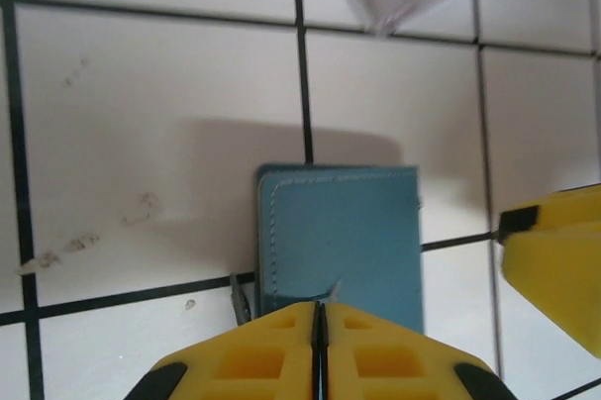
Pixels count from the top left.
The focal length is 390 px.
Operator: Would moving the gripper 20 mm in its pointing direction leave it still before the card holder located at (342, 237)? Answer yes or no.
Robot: Yes.
